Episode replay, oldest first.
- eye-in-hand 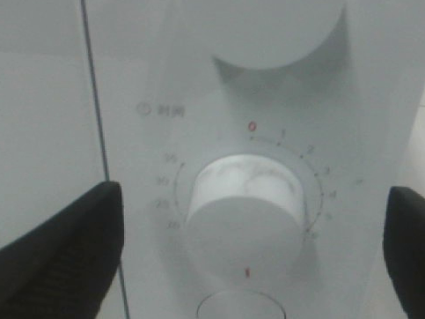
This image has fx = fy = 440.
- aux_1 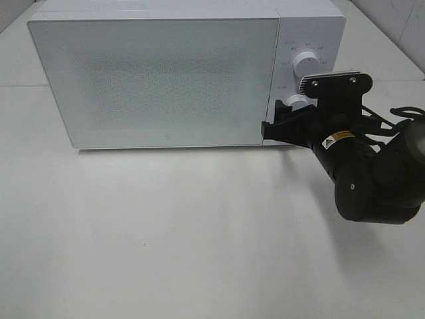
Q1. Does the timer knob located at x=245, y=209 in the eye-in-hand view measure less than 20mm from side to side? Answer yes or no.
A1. No

